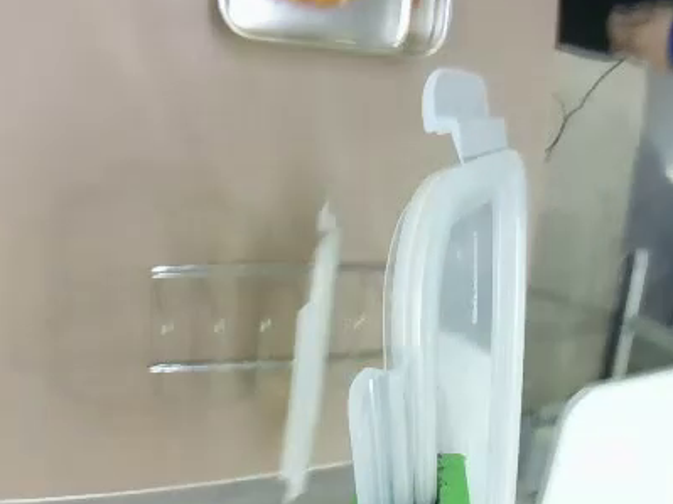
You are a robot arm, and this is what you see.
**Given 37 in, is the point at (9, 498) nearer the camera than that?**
Yep

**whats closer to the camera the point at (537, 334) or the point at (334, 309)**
The point at (334, 309)

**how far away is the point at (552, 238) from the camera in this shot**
68.3 in

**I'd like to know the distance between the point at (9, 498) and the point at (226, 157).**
15.0 in

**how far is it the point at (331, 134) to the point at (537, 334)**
57.9 in

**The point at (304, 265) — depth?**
21.4 in

